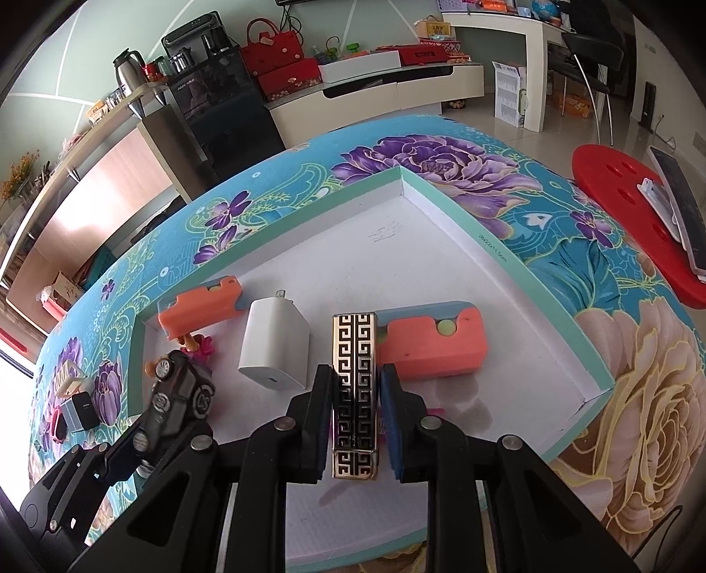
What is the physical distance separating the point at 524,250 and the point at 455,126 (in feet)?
0.829

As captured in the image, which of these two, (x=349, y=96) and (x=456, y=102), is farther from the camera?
(x=456, y=102)

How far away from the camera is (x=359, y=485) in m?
0.120

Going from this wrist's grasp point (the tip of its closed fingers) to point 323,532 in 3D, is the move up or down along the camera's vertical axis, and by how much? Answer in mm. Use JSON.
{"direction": "down", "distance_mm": 89}

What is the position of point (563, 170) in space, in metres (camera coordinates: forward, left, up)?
(0.865, -0.998, 0.627)

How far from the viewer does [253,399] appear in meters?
0.161

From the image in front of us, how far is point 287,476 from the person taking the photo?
0.065m

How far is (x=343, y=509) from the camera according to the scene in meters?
0.114

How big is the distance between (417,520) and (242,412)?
0.125 m

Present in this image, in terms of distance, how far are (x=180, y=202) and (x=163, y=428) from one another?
4.387ft

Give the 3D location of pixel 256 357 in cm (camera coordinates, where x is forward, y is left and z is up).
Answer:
(12.9, 4.8, -2.7)

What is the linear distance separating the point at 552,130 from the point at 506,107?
35.2 cm

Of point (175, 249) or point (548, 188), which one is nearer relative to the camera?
point (548, 188)

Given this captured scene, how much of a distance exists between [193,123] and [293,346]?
3.915 feet

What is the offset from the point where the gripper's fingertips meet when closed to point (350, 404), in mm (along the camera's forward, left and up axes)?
(-16, 2, -8)

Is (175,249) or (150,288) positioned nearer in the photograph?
(150,288)

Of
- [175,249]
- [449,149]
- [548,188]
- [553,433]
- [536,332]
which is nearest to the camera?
[553,433]

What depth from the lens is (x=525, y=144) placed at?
1.004m

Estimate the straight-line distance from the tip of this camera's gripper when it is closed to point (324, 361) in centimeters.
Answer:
3.9

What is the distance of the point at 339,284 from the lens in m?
0.193

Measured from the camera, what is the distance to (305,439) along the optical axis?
0.074 metres

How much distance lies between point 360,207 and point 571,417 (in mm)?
225

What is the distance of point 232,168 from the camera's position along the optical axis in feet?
3.422

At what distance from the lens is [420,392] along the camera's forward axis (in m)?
0.140

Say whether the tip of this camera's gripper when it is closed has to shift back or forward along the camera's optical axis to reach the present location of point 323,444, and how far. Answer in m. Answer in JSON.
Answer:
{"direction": "back", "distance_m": 0.053}

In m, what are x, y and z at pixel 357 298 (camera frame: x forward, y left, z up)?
(0.184, -0.004, 0.003)

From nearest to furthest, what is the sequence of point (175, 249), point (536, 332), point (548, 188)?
point (536, 332)
point (548, 188)
point (175, 249)
